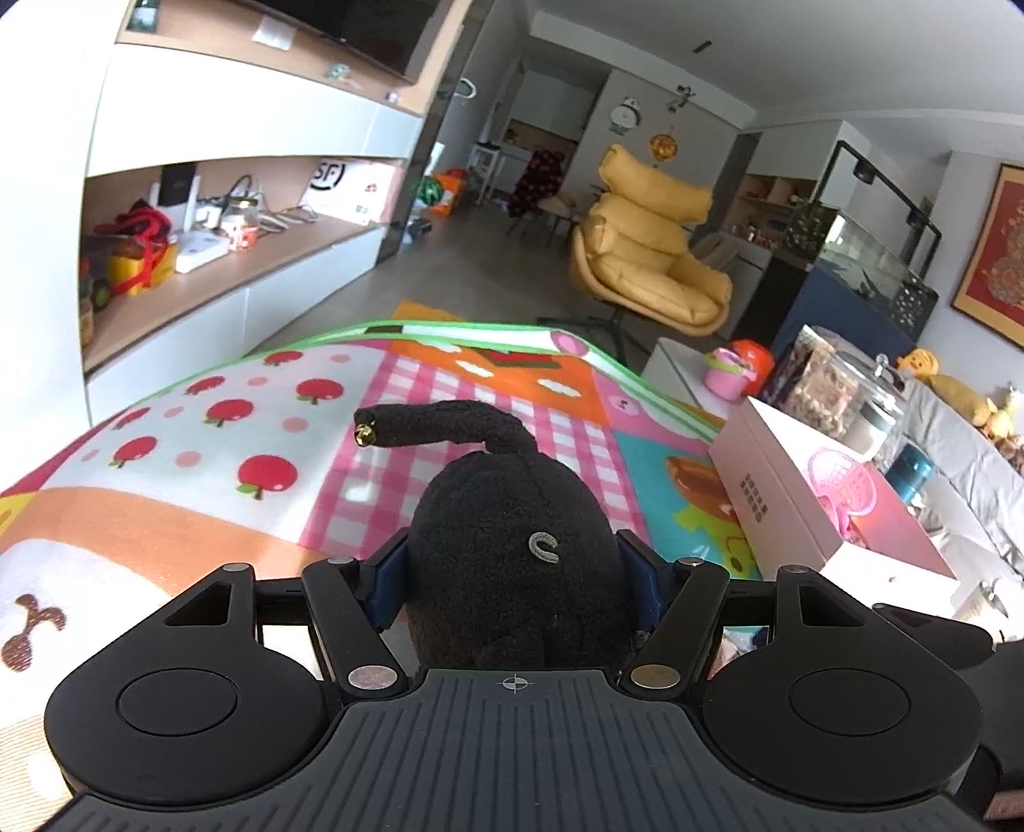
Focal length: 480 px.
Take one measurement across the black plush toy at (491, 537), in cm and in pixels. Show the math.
Physical size ≈ 5.1 cm
Edge pixels: (408, 561), (600, 508)
Size in the image = √((600 − 408)² + (561 − 508)²) = 199 px
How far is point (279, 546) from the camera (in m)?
0.180
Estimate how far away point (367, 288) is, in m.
1.867
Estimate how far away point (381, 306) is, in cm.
177.7
